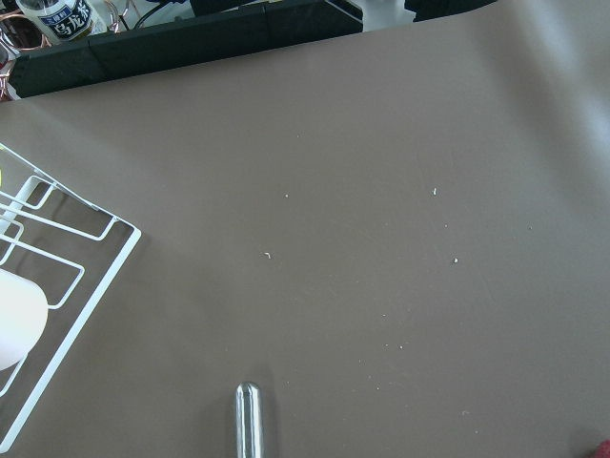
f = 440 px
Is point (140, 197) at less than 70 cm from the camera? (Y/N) Y
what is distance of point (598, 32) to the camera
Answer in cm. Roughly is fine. 49 cm
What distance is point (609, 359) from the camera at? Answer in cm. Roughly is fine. 39 cm
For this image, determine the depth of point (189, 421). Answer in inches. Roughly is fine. 15 in
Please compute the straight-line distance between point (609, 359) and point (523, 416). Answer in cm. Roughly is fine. 9 cm
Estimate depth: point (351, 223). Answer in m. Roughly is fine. 0.43 m
